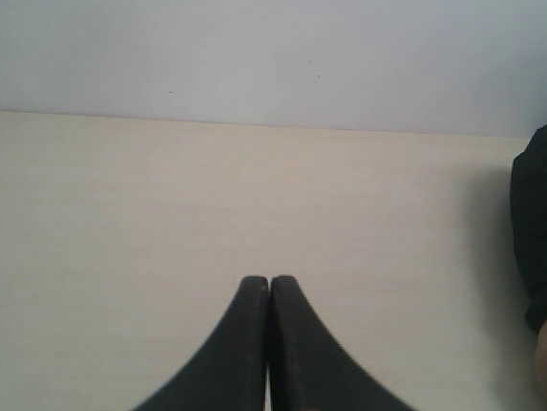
Please compare the dark sleeve near <546, 226> and the surface at <220, 63> and say which is nearer to the camera. Tell me briefly.
=> The nearer one is the dark sleeve near <546, 226>.
camera to the table near <106, 218> distance pls
Tell me briefly.
=> Roughly 475 mm.
Give me the depth of the surface at <65, 280>. Tell me briefly.
=> About 404 mm from the camera.
